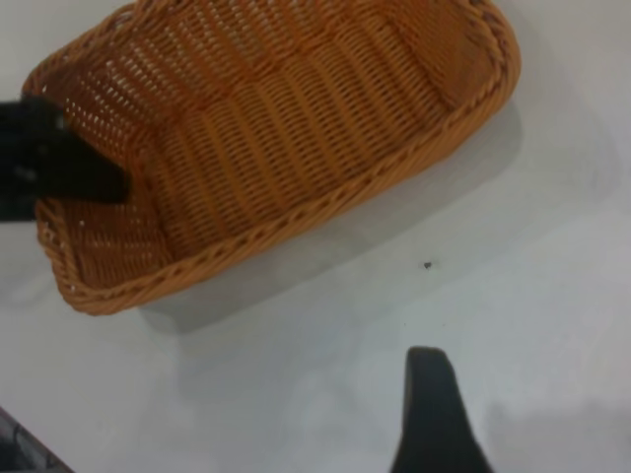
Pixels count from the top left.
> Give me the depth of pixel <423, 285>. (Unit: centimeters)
37.6
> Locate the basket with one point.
<285, 148>
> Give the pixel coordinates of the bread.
bread not found
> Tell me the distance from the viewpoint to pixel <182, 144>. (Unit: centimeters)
44.3
